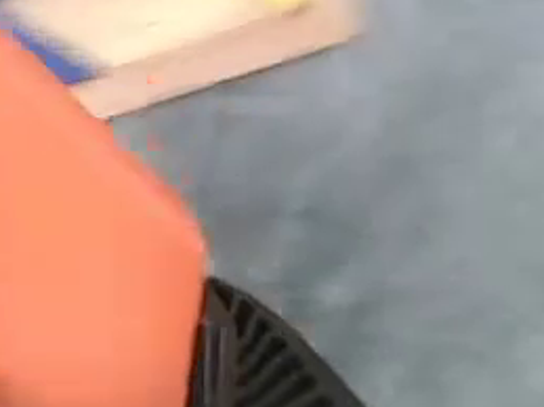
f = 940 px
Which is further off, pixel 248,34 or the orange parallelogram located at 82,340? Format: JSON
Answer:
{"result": "pixel 248,34"}
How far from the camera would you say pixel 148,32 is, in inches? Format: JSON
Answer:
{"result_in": 8.9}
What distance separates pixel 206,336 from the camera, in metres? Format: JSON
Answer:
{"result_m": 0.118}
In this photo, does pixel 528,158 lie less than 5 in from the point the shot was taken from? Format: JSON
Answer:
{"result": false}
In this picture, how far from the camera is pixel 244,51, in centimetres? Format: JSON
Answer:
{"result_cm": 23.0}
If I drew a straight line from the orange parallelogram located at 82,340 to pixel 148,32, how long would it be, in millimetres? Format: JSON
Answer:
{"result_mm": 125}
